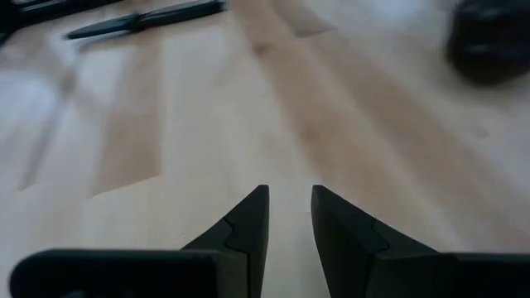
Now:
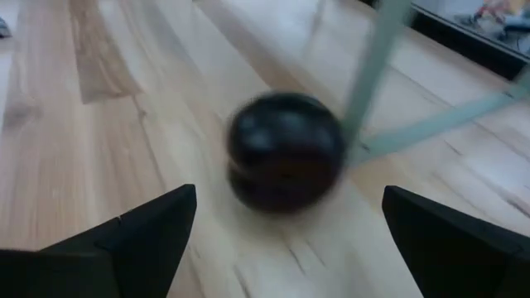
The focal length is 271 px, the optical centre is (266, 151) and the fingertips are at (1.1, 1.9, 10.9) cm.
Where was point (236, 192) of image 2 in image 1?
[456, 67]
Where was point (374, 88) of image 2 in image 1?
out of view
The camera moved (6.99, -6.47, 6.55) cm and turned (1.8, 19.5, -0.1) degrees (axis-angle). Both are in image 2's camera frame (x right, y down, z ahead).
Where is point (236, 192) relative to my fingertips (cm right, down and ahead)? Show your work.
Same point in image 1: (456, 67)
Lens distortion: small
With the camera's turn undone = (456, 67) rotated by (-1.8, -19.5, 0.1) degrees = (341, 88)
Parallax in x = 341 - 236 = 105 px
Pixels from centre = 341 - 266 = 75 px
Depth = (focal length * move right - pixels from centre * move ahead) / parallax = (271 * 6.99 - 75 * 6.55) / 105 = (1894.29 - 491.25) / 105 = 1403.04 / 105 = 13.4 cm
Right of the camera = (x - centre x) * depth / focal length = (236 - 266) * 13.4 / 271 = -1.5 cm
Down from the camera = (y - centre y) * depth / focal length = (192 - 151) * 13.4 / 271 = 2.0 cm
From the fingertips = (right, down, depth) - fingertips = (-1.5, 2.0, 13.4) - (1.1, 1.9, 10.9) = (-2.6, 0.1, 2.5) cm
If I closed now, would that point be between the fingertips? no
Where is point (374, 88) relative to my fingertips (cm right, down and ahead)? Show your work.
Same point in image 1: out of view, so can't triangulate
Depth by eye ≈ 12.6 cm
Right of the camera = (x - centre x) * depth / focal length = (374 - 266) * 12.6 / 271 = 5.0 cm
Down from the camera = (y - centre y) * depth / focal length = (88 - 151) * 12.6 / 271 = -2.9 cm
From the fingertips = (right, down, depth) - fingertips = (5.0, -2.9, 12.6) - (1.1, 1.9, 10.9) = (3.9, -4.8, 1.7) cm
If I closed now, would that point be between the fingertips? no
